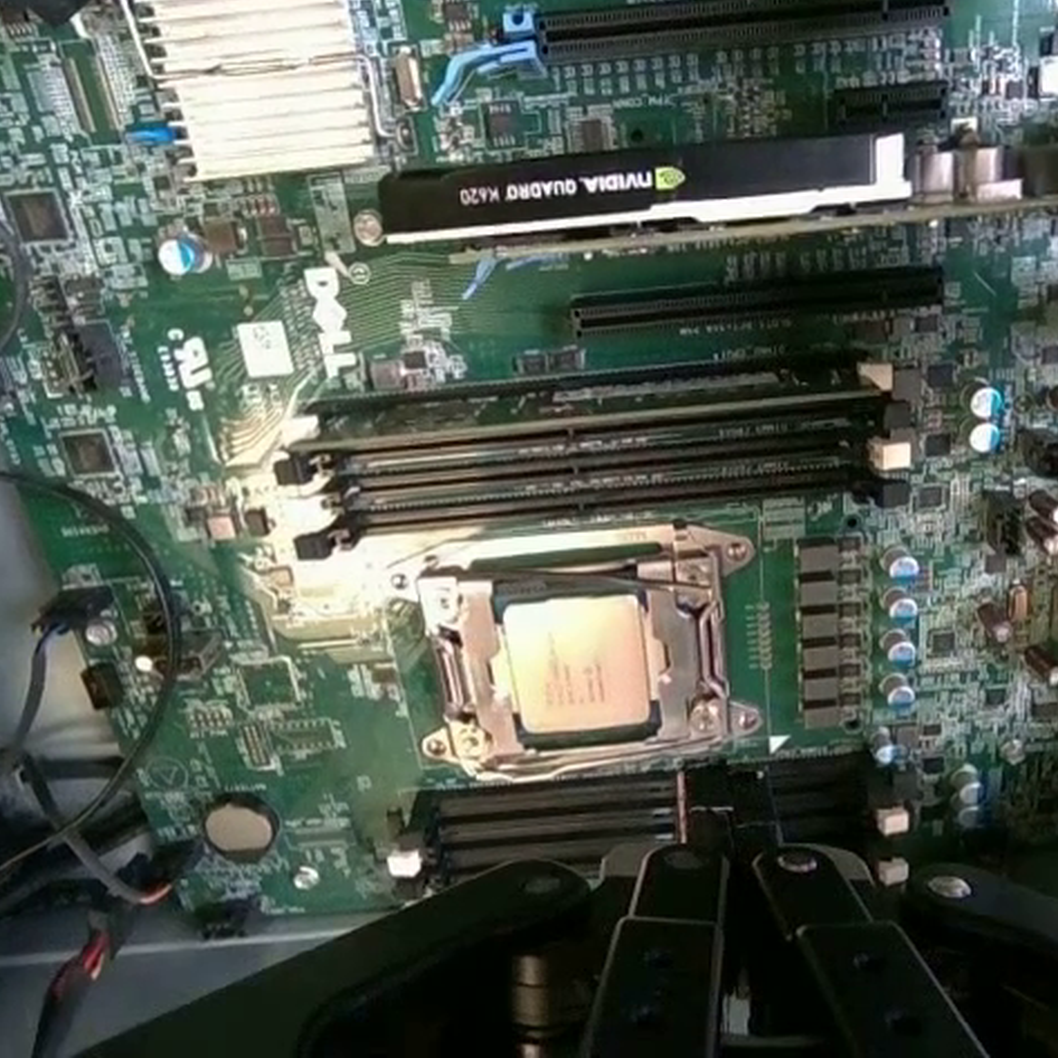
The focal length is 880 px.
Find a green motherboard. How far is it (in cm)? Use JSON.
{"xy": [166, 381], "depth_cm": 22.4}
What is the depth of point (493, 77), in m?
0.199
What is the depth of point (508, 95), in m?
0.201
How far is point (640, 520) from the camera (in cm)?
24.1
